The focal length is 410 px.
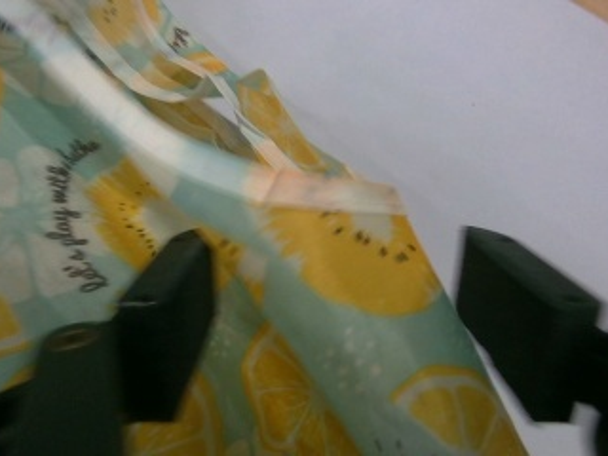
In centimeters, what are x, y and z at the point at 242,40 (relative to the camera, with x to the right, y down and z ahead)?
(-3.3, -10.1, 22.1)

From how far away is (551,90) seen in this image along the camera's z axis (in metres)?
0.235

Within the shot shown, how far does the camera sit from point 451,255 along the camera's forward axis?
0.195m

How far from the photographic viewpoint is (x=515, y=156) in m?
0.217

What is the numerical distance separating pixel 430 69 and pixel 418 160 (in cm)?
5.9

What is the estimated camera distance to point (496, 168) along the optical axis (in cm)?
21.3

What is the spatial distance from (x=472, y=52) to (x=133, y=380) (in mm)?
245

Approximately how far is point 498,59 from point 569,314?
215 mm

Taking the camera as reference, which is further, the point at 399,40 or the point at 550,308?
the point at 399,40

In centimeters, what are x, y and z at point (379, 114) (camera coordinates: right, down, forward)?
(3.9, -5.9, 21.5)

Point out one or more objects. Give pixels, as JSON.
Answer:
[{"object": "lemon-print bag", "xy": [42, 190]}]

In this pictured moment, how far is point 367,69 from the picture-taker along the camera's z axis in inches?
8.82

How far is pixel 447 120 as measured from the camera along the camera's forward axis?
21.9 centimetres

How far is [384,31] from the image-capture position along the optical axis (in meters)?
0.235

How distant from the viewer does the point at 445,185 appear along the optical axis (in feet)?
0.678

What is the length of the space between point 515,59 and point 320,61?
11.6cm

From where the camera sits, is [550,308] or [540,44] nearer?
[550,308]
